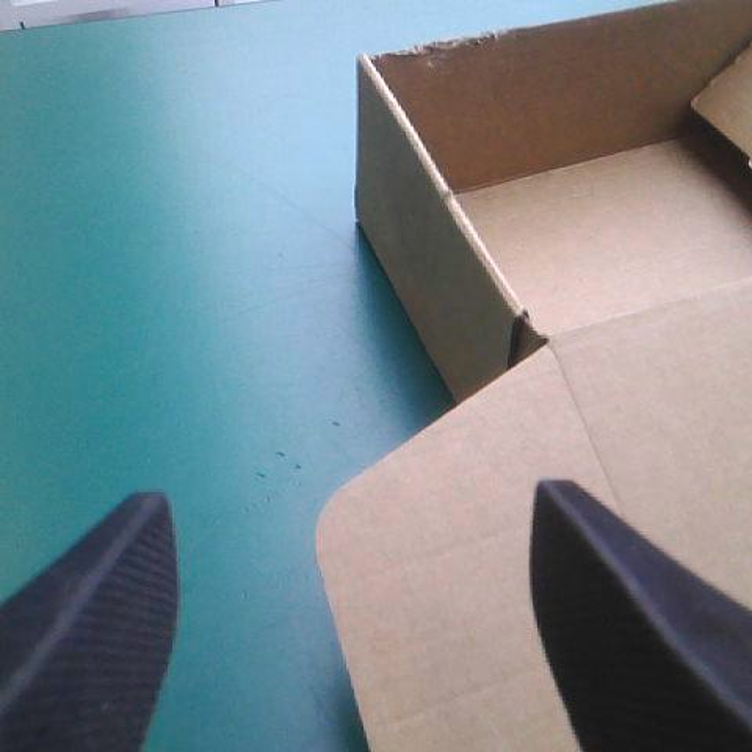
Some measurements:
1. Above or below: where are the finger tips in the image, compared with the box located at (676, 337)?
below
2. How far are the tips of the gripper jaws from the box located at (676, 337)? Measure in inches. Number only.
7.0
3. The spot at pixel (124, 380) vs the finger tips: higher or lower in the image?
higher
